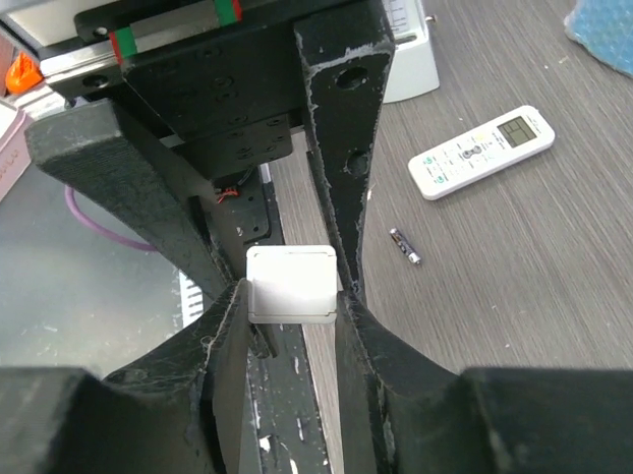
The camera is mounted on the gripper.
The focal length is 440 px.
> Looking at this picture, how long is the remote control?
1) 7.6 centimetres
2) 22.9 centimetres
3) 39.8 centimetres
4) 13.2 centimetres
4)
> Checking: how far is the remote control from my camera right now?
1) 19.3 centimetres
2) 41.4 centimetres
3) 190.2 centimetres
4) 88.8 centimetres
2)
